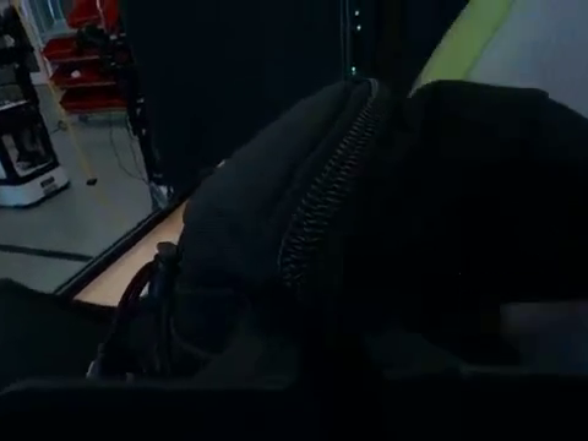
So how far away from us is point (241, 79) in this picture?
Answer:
approx. 4.6 feet
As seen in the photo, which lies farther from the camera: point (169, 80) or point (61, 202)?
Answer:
point (61, 202)
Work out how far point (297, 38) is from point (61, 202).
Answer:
approx. 9.0 feet
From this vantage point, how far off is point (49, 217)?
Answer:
approx. 9.6 feet
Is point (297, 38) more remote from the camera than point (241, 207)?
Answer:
yes
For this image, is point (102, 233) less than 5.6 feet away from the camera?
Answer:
no
